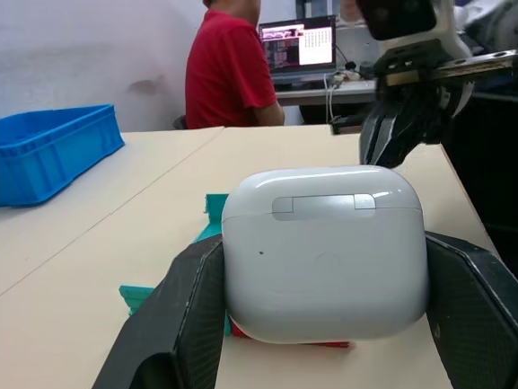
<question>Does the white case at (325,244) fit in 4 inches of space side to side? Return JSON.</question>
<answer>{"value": true}</answer>
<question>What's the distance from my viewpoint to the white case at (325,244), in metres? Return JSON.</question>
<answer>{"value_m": 0.086}</answer>
